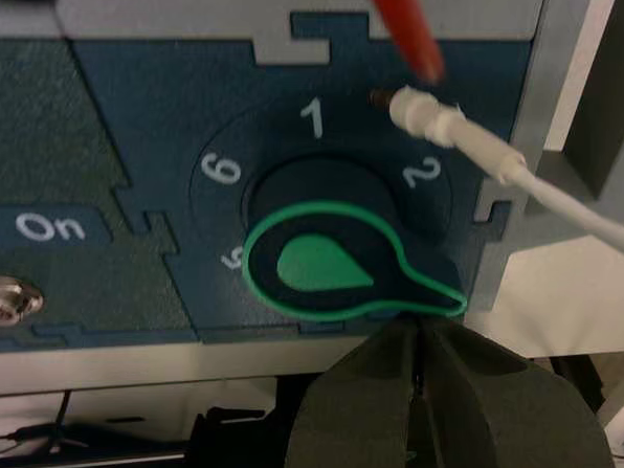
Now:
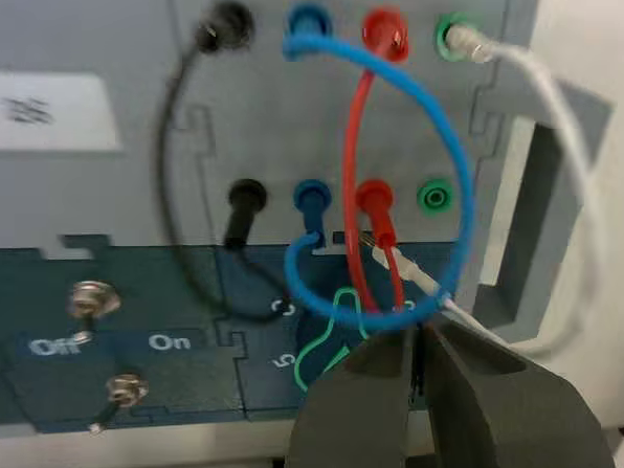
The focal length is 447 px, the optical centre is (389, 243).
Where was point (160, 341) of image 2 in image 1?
[34, 226]
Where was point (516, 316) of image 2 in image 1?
[602, 191]
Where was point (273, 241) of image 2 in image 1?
[177, 31]
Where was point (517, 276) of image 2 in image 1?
[609, 122]
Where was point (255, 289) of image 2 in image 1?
[166, 133]
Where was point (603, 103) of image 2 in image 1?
out of view
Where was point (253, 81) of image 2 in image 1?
out of view
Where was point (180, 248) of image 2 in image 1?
[3, 44]
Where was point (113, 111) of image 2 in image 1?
out of view
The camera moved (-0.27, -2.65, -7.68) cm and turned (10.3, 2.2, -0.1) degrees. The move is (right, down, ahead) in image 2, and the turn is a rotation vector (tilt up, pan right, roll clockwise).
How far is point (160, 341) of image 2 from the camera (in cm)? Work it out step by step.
Match in image 1: (34, 226)
Lens distortion: small
Corrected for the turn = (34, 226) rotated by (-10.3, -2.2, 0.1) degrees = (1, 307)
Shift in x = 1 − 160 = -159 px
Pixels from centre = 1 − 389 = -388 px
Depth = (focal length × move right − pixels from centre × move ahead) ÷ shift = (447 × (-0.27) − (-388) × (-7.68)) ÷ (-159) = (-120.69 − 2979.84) ÷ (-159) = -3100.53 ÷ (-159) = 19.5 cm
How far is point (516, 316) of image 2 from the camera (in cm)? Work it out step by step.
Match in image 1: (602, 191)
Lens distortion: small
Corrected for the turn = (602, 191) rotated by (-10.3, -2.2, 0.1) degrees = (580, 272)
Shift in x = 580 − 516 = 64 px
Pixels from centre = 580 − 389 = 191 px
Depth = (focal length × move right − pixels from centre × move ahead) ÷ shift = (447 × (-0.27) − 191 × (-7.68)) ÷ 64 = (-120.69 − (-1466.88)) ÷ 64 = 1346.19 ÷ 64 = 21.0 cm
